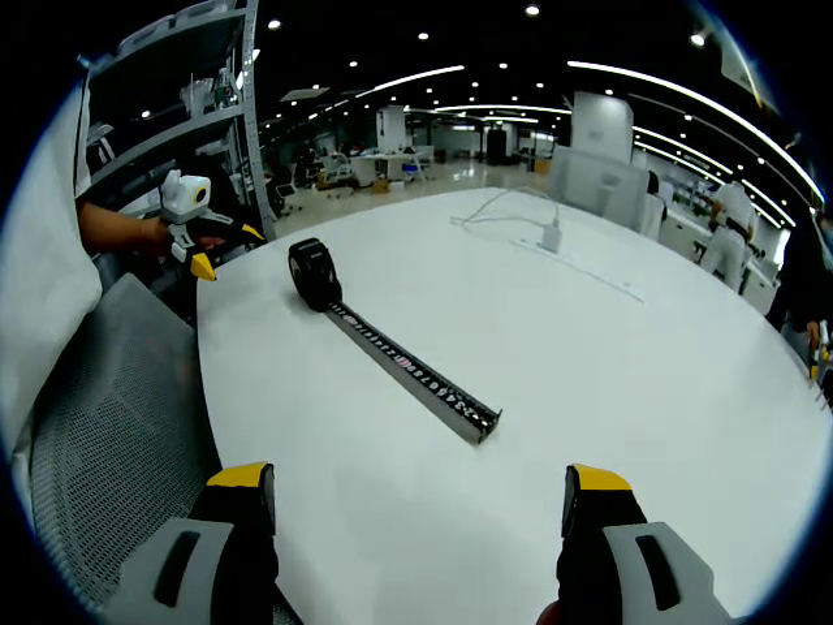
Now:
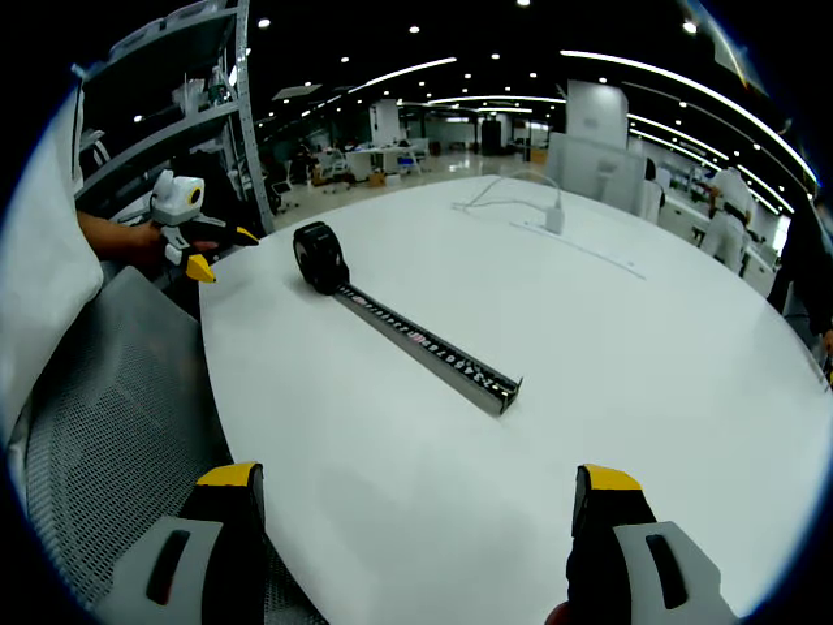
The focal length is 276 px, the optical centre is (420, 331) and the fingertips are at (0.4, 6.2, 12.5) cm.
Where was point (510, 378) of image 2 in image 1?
[490, 408]
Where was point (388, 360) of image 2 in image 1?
[373, 381]
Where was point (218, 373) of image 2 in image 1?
[210, 379]
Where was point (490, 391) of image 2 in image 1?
[469, 420]
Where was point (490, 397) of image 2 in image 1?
[469, 426]
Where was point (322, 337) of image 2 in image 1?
[312, 353]
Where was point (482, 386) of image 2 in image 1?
[462, 414]
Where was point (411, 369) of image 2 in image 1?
[395, 392]
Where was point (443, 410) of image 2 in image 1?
[423, 436]
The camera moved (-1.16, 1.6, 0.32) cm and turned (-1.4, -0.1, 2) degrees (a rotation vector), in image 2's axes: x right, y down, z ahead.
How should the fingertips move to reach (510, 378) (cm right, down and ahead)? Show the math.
Same point in image 1: (490, 408)
Lens distortion: small
Without the rotation = (490, 408) rotated by (1.4, 0.1, -2) degrees = (493, 398)
Shift in y = 398 − 378 = 20 px
Pixels from centre = 398 − 331 = 67 px
Depth = (focal length × move down − pixels from centre × move ahead) / shift = (276 × 1.6 − 67 × 0.32) / 20 = (441.6 − 21.44) / 20 = 420.16 / 20 = 21.0 cm
Right of the camera ≈ 7.2 cm
Down from the camera ≈ 3.8 cm
Offset = (right, down, depth) − fingertips = (7.2, 3.8, 21.0) − (0.4, 6.2, 12.5) = (6.8, -2.4, 8.5) cm
Is that point where the fingertips would close? no
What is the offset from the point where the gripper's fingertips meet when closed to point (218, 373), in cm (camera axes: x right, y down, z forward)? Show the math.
Same point in image 1: (210, 379)
Lens distortion: too large to triangulate
Depth ≈ 23.4 cm
Right of the camera ≈ -21.5 cm
Down from the camera ≈ 4.4 cm
Offset = (right, down, depth) − fingertips = (-21.5, 4.4, 23.4) − (0.4, 6.2, 12.5) = (-21.9, -1.8, 10.9) cm
Is that point where the fingertips would close? no
